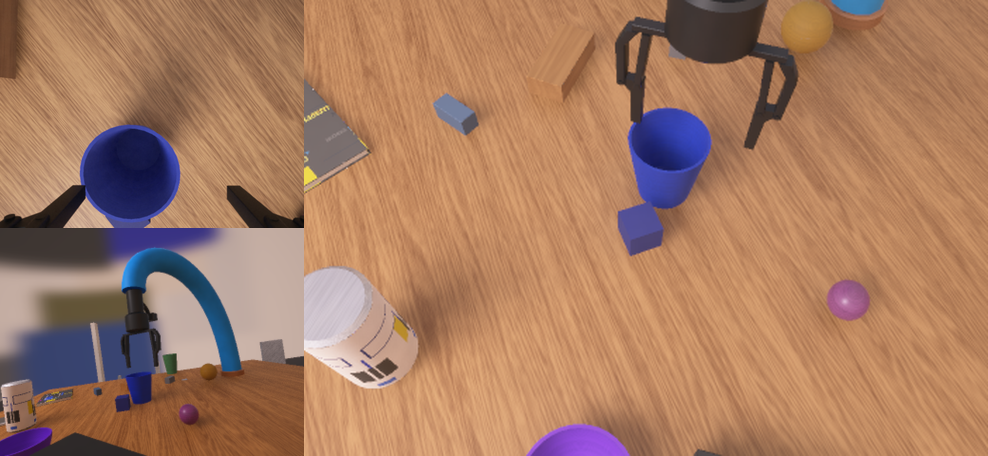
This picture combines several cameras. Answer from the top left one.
depth of the cup seen at x=130, y=173: 23.9 centimeters.
the surface at x=85, y=156 distance from viewpoint: 16.7 centimeters.
depth at the surface at x=164, y=33: 23.8 centimeters.
distance the cup seen at x=130, y=173 to the surface at x=152, y=199: 5.8 centimeters.
the surface at x=85, y=156 → the surface at x=18, y=212 length: 17.6 centimeters.
greater camera distance (the surface at x=152, y=199, the surface at x=26, y=188): The surface at x=26, y=188.
true distance the surface at x=164, y=33 to the surface at x=95, y=107: 12.0 centimeters.
distance from the surface at x=26, y=188 to the surface at x=82, y=171: 14.3 centimeters.
